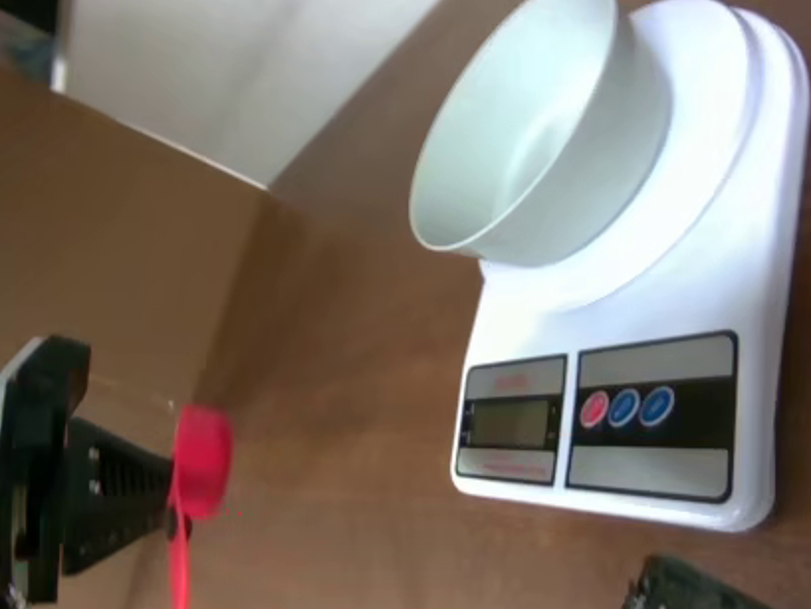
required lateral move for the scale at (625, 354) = right
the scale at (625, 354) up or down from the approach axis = down
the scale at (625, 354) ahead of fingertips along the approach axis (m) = 0.149
